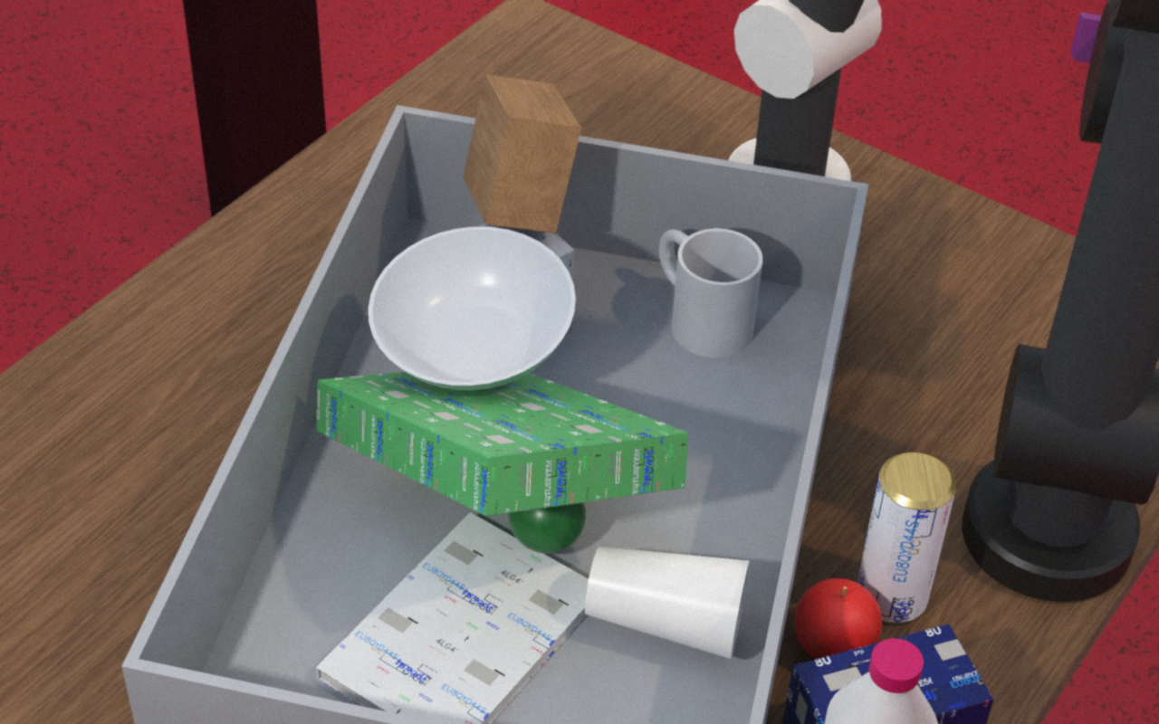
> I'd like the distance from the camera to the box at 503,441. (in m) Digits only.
1.31
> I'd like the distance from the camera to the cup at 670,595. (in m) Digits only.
1.36
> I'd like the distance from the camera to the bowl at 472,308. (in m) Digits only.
1.52
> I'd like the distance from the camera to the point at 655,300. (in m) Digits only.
1.66
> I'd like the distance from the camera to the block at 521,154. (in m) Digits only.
1.52
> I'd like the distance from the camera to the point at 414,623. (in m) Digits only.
1.39
